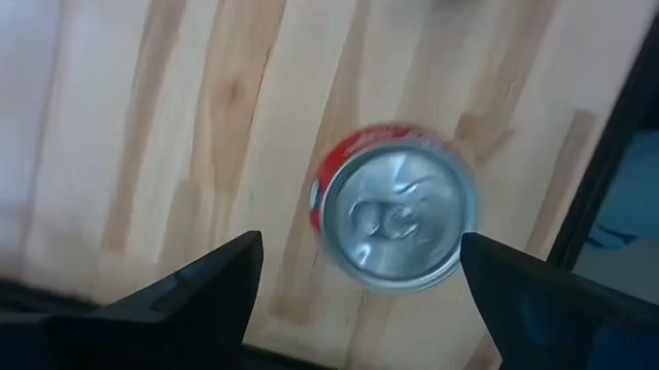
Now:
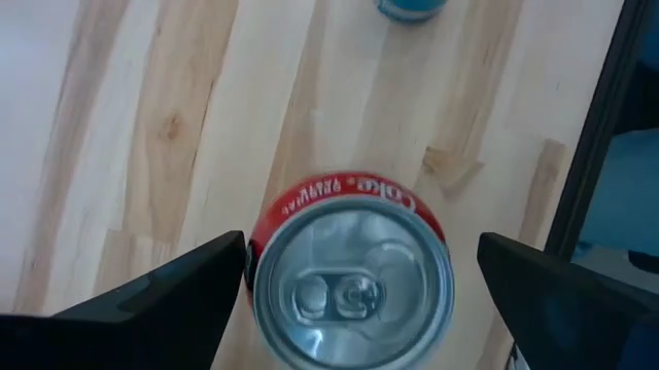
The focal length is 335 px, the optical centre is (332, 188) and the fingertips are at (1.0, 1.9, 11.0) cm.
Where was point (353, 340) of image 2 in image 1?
[394, 255]
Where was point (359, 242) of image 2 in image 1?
[404, 178]
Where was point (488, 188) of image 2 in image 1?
[519, 152]
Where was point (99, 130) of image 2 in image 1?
[170, 93]
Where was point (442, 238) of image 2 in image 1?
[472, 178]
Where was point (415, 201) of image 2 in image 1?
[453, 148]
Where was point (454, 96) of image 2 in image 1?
[490, 68]
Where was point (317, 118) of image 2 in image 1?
[361, 86]
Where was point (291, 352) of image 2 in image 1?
[348, 262]
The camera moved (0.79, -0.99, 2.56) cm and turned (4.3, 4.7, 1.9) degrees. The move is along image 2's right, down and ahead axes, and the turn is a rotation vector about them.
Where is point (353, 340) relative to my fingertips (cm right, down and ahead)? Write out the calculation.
Same point in image 1: (394, 255)
Lens distortion: small
With the camera's turn undone = (394, 255) rotated by (-4.3, -4.7, -1.9) degrees = (369, 279)
Disparity in y = 279 - 340 = -61 px
Pixels from centre = 279 - 188 = 91 px
Depth = (focal length * move down - pixels from centre * move ahead) / disparity = (335 * (-0.99) - 91 * 2.56) / (-61) = (-331.65 - 232.96) / (-61) = -564.61 / (-61) = 9.3 cm
Right of the camera = (x - centre x) * depth / focal length = (353 - 332) * 9.3 / 335 = 0.6 cm
Down from the camera = (y - centre y) * depth / focal length = (340 - 188) * 9.3 / 335 = 4.2 cm
From the fingertips = (right, down, depth) - fingertips = (0.6, 4.2, 9.3) - (1.0, 1.9, 11.0) = (-0.4, 2.3, -1.7) cm
Between the fingers? maybe
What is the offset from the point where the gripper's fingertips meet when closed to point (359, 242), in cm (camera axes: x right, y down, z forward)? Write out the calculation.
Same point in image 1: (404, 178)
Lens distortion: small
With the camera's turn undone = (404, 178) rotated by (-4.3, -4.7, -1.9) degrees = (376, 201)
Disparity in y = 201 - 242 = -41 px
Pixels from centre = 201 - 188 = 13 px
Depth = (focal length * move down - pixels from centre * move ahead) / disparity = (335 * (-0.99) - 13 * 2.56) / (-41) = (-331.65 - 33.28) / (-41) = -364.93 / (-41) = 8.9 cm
Right of the camera = (x - centre x) * depth / focal length = (359 - 332) * 8.9 / 335 = 0.7 cm
Down from the camera = (y - centre y) * depth / focal length = (242 - 188) * 8.9 / 335 = 1.4 cm
From the fingertips = (right, down, depth) - fingertips = (0.7, 1.4, 8.9) - (1.0, 1.9, 11.0) = (-0.3, -0.5, -2.1) cm
Between the fingers? maybe
